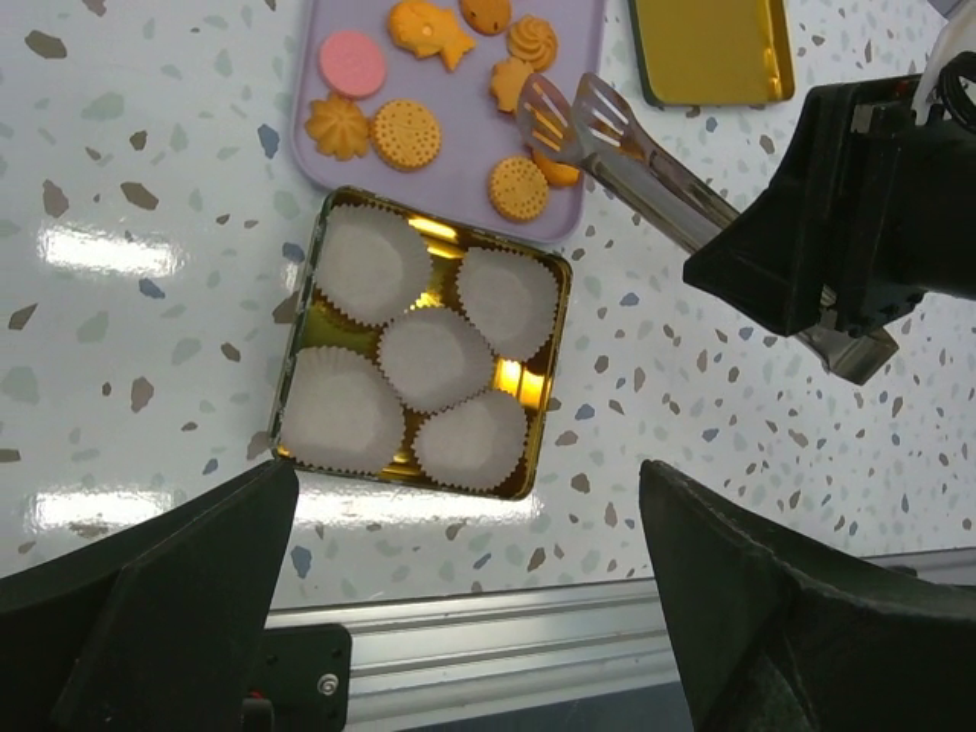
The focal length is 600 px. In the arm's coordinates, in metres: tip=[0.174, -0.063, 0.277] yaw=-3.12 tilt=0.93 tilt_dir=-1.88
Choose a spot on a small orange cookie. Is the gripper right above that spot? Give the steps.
Small orange cookie: at (516, 183)
Going straight down, the gripper lands at: (322, 414)
Gap right in the picture ≈ 0.138 m
Gap up in the picture ≈ 0.167 m
Picture right, in the arm's axes = (cos(yaw), sin(yaw)) = (cos(-3.12), sin(-3.12)) = (-1.000, -0.022)
Picture up, in the arm's axes = (-sin(yaw), cos(yaw)) = (0.022, -1.000)
Move = gap right * picture right + gap up * picture up = 0.138 * (-1.000, -0.022) + 0.167 * (0.022, -1.000) = (-0.134, -0.170) m
New position = tip + move = (0.174, -0.063) + (-0.134, -0.170) = (0.040, -0.233) m
Length of the move = sqrt((-0.134)^2 + (-0.170)^2) = 0.216 m
Lined up (within 0.02 m)? 0.216 >= 0.02, so no
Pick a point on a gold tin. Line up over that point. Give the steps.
Gold tin: at (321, 327)
Going straight down, the gripper lands at: (322, 414)
Gap right in the picture ≈ -0.003 m
Gap up in the picture ≈ 0.055 m
Picture right, in the arm's axes = (cos(yaw), sin(yaw)) = (cos(-3.12), sin(-3.12)) = (-1.000, -0.022)
Picture up, in the arm's axes = (-sin(yaw), cos(yaw)) = (0.022, -1.000)
Move = gap right * picture right + gap up * picture up = -0.003 * (-1.000, -0.022) + 0.055 * (0.022, -1.000) = (0.004, -0.055) m
New position = tip + move = (0.174, -0.063) + (0.004, -0.055) = (0.178, -0.118) m
Length of the move = sqrt(0.004^2 + (-0.055)^2) = 0.055 m
Lined up already (within 0.02 m)? 0.055 >= 0.02, so no
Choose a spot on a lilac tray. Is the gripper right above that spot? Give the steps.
Lilac tray: at (449, 189)
Going straight down, the gripper lands at: (322, 414)
Gap right in the picture ≈ 0.088 m
Gap up in the picture ≈ 0.159 m
Picture right, in the arm's axes = (cos(yaw), sin(yaw)) = (cos(-3.12), sin(-3.12)) = (-1.000, -0.022)
Picture up, in the arm's axes = (-sin(yaw), cos(yaw)) = (0.022, -1.000)
Move = gap right * picture right + gap up * picture up = 0.088 * (-1.000, -0.022) + 0.159 * (0.022, -1.000) = (-0.085, -0.161) m
New position = tip + move = (0.174, -0.063) + (-0.085, -0.161) = (0.089, -0.224) m
Length of the move = sqrt((-0.085)^2 + (-0.161)^2) = 0.182 m
Lined up (within 0.02 m)? 0.182 >= 0.02, so no
